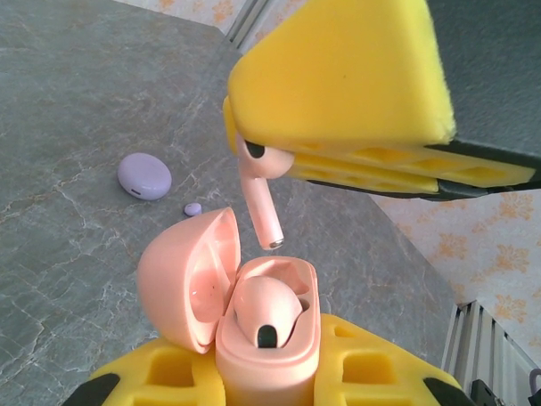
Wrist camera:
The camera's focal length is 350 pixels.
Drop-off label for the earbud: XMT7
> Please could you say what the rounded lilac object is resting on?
On the grey marbled surface.
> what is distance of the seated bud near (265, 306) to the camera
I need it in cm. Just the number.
6.4
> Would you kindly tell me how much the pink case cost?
I'm sorry, but the photo can't show what the case cost.
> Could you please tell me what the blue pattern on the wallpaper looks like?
The pattern is orange, not blue.
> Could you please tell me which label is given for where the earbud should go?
The label given for the earbud is XMT7.
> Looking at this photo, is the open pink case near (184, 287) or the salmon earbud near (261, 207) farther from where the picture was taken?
salmon earbud
